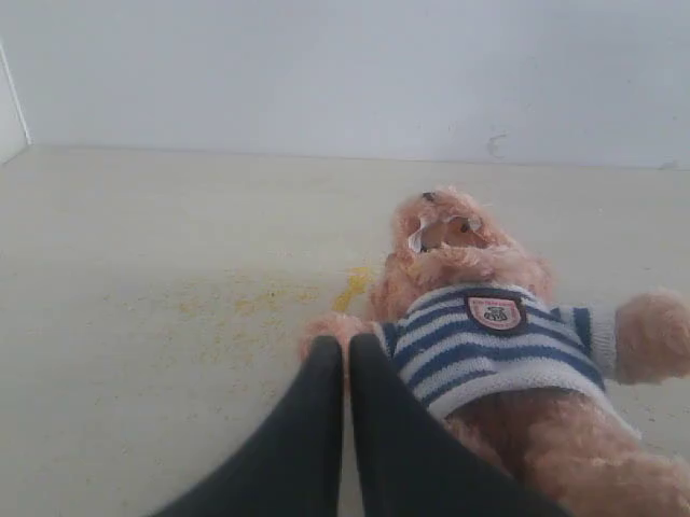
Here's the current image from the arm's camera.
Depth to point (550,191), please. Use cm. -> 62.4
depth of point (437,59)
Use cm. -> 60.1
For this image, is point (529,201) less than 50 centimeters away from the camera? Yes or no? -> No
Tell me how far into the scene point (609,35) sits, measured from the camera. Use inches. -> 22.7
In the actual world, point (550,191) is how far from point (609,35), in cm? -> 17.6
